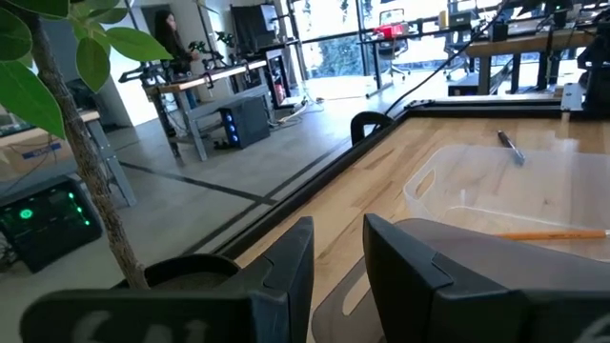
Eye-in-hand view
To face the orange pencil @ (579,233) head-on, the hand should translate 269 millimetres to the right and 109 millimetres down.
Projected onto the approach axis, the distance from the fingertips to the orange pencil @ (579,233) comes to 181 millimetres.
